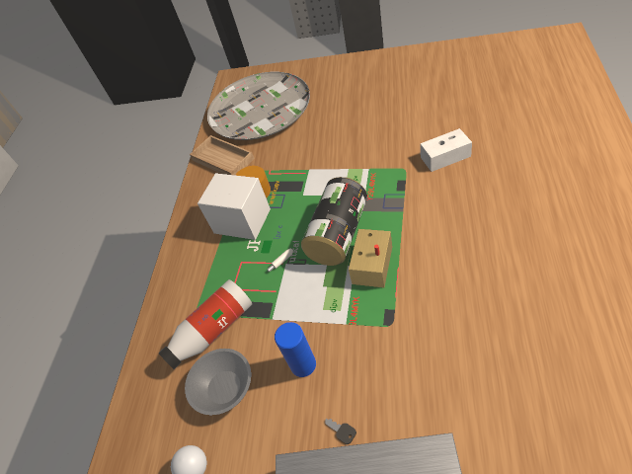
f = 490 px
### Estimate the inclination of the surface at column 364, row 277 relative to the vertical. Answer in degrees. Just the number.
0

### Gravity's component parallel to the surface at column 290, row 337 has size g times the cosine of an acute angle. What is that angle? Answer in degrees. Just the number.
90

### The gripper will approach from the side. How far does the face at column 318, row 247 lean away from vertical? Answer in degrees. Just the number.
0

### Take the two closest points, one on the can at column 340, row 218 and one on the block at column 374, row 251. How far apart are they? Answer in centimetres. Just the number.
0.7

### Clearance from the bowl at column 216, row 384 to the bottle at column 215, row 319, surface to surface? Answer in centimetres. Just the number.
1.0

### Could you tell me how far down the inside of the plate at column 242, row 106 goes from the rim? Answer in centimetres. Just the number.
1.3

